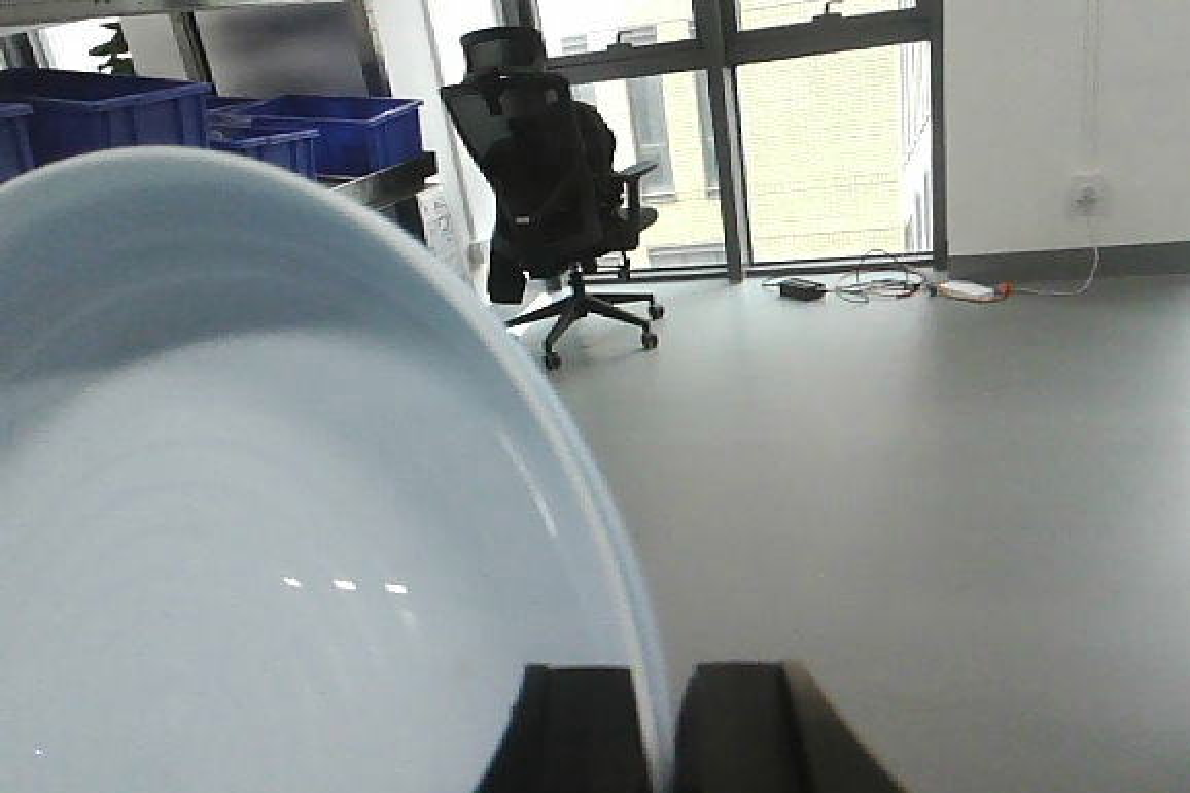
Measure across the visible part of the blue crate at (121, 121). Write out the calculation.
Real size ≈ 33.0 cm
Opposite edges: (31, 116), (203, 126)
Apparent size = √((203 - 31)² + (126 - 116)²) = 172 px
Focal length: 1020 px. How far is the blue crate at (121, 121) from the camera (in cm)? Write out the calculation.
Depth = focal length · real size / apparent size = 1020 · 33.0 / 172 = 195.7 cm
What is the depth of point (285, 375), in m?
0.165
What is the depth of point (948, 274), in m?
3.726
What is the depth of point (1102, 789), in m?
1.421
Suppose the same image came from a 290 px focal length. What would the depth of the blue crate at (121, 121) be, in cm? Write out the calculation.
Depth = focal length · real size / apparent size = 290 · 33.0 / 172 = 55.6 cm
